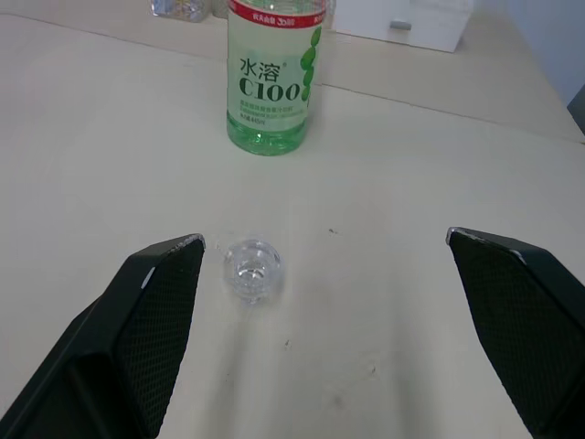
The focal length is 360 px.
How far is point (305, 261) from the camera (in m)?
0.208
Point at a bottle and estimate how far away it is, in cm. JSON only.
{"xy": [272, 34], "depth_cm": 21.0}
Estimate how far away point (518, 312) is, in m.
0.072
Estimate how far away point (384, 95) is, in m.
0.352
